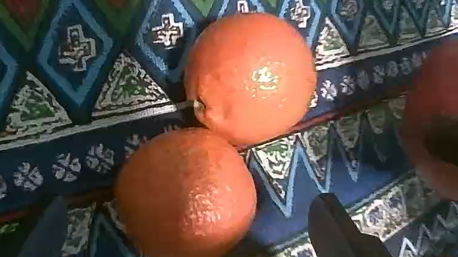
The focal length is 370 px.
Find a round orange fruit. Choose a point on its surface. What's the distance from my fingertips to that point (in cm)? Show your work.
Where the fingertips would meet: pixel (185, 193), depth ≈ 13.1 cm
Round orange fruit: pixel (183, 190), depth ≈ 10.5 cm
Ahead = object depth - fingertip depth = 10.5 - 13.1 = -2.6 cm
Right of the fingertips ≈ -0.1 cm
Down from the fingertips ≈ -0.8 cm
Distance = sqrt(ahead^2 + right^2 + down^2) = sqrt((-2.6)^2 + (-0.1)^2 + (-0.8)^2) = 2.7 cm
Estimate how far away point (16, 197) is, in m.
0.121
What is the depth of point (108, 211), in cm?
13.4
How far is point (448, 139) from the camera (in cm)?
11.5
